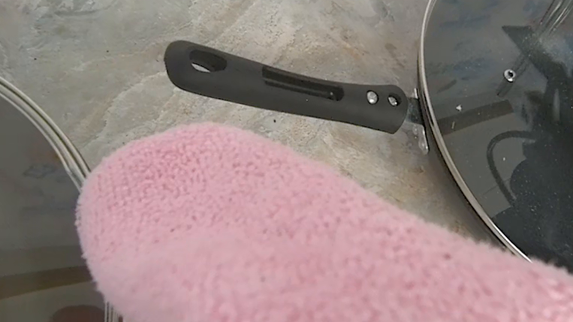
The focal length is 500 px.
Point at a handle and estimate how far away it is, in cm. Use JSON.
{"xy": [206, 72], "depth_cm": 29.4}
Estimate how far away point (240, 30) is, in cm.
45.8
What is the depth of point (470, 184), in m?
0.351
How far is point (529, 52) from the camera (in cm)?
43.5
